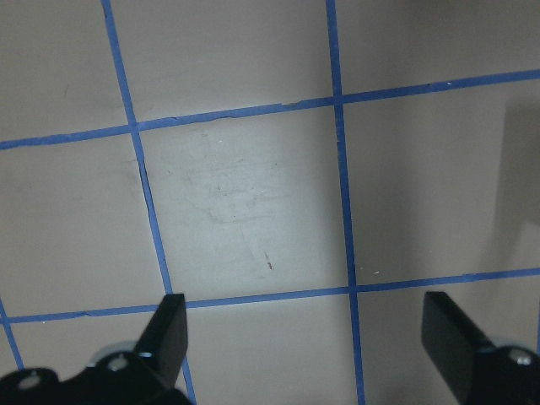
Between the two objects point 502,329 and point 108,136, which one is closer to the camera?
point 108,136

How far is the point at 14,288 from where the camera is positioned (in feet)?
1.726

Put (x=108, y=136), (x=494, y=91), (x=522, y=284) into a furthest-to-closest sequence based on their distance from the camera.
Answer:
(x=522, y=284) → (x=108, y=136) → (x=494, y=91)

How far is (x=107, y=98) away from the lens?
453mm

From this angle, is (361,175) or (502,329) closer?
(361,175)

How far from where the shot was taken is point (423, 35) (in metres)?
0.422

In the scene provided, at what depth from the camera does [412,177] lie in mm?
465

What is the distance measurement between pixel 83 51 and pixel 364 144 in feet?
1.095

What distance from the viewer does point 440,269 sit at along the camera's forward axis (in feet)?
1.625

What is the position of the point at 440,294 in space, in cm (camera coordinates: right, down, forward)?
(5.6, 3.2, 13.5)

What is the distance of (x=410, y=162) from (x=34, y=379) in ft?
1.428

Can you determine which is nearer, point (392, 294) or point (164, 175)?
point (164, 175)

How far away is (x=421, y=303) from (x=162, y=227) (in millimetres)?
345

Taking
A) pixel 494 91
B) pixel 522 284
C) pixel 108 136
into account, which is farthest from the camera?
pixel 522 284

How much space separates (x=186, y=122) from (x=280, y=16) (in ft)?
0.515

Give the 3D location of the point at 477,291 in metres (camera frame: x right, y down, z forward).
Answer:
(0.255, 0.115, 0.502)

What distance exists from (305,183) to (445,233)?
0.183 m

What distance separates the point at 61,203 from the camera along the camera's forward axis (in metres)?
0.490

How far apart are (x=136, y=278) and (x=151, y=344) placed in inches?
17.39

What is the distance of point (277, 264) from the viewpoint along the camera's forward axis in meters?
0.502

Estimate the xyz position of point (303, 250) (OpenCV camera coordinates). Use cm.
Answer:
(3.3, 6.1, 49.5)

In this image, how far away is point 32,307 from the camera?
1.748 ft

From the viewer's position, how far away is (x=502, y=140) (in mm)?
449
